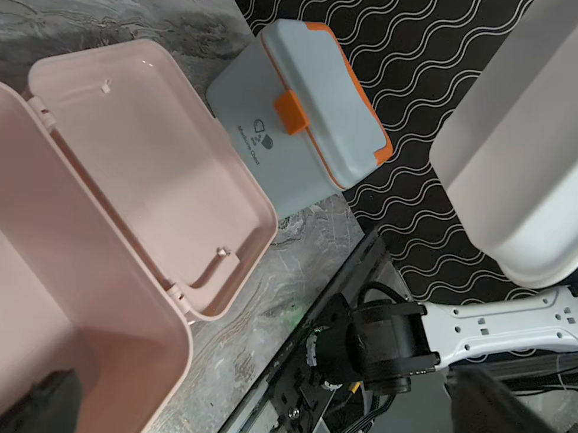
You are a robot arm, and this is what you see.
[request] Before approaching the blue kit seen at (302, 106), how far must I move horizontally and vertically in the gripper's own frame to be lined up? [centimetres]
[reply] right by 3.9 centimetres / down by 6.0 centimetres
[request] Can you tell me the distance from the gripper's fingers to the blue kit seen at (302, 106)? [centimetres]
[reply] 40.0 centimetres
